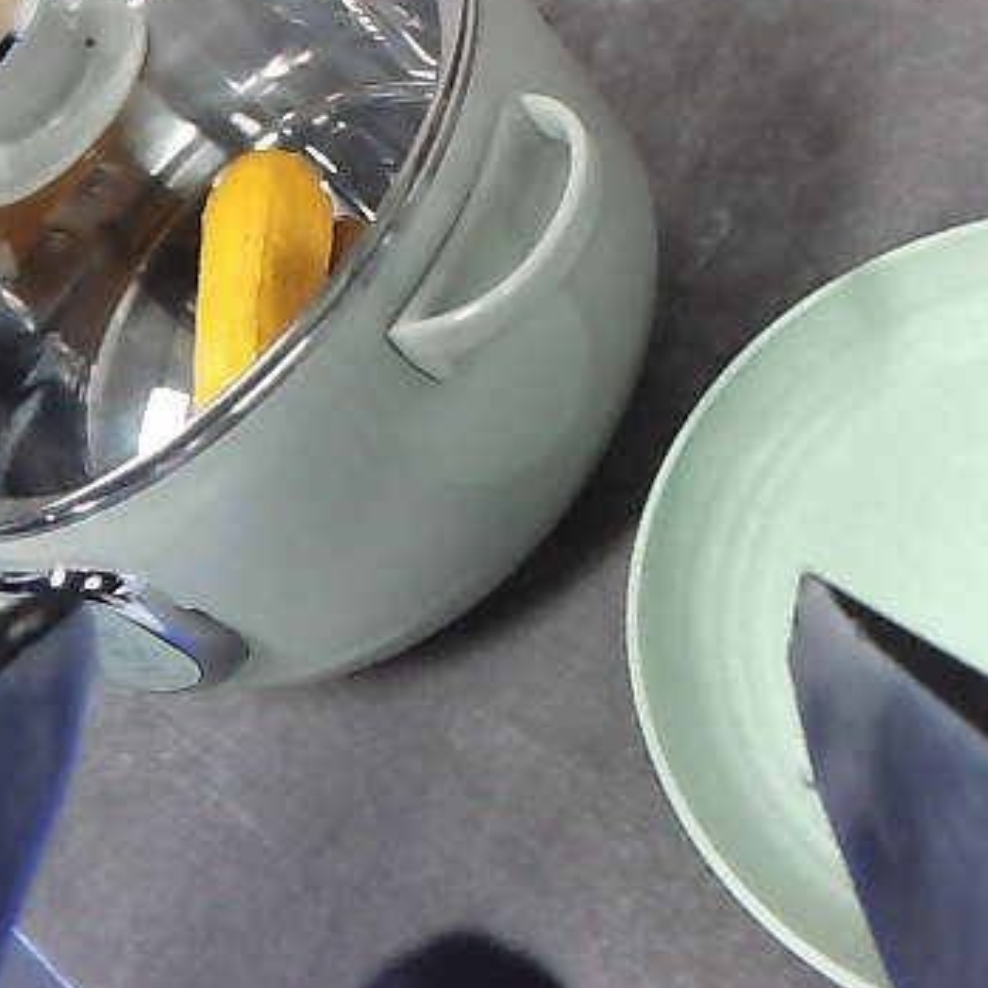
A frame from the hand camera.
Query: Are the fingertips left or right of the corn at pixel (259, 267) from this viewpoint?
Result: right
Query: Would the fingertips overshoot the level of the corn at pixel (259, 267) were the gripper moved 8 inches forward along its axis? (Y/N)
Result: N
